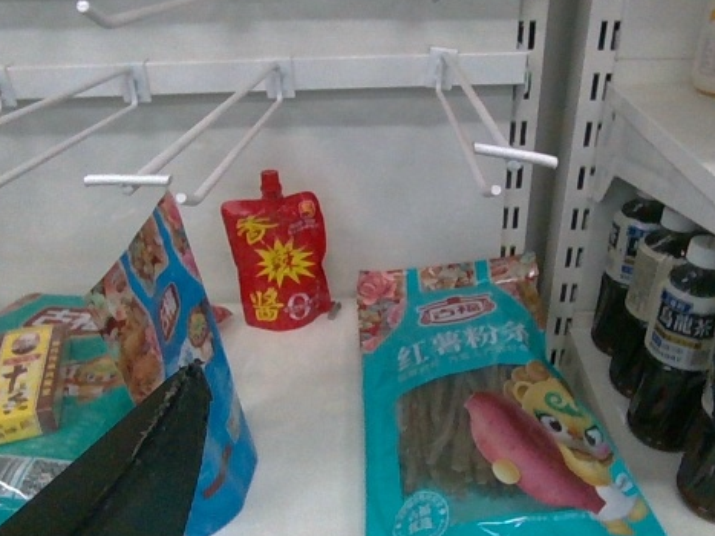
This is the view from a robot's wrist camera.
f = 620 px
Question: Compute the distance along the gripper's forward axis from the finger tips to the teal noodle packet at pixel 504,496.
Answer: 0.202 m or so.

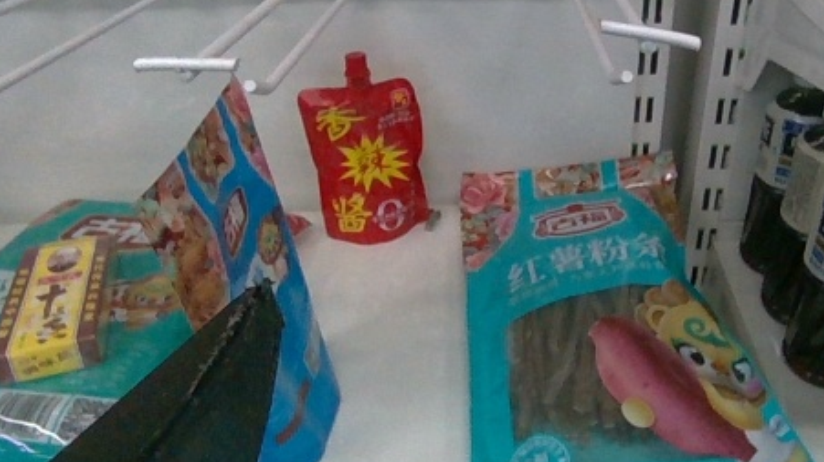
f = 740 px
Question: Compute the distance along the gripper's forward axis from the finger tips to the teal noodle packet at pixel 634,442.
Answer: 0.202 m or so.

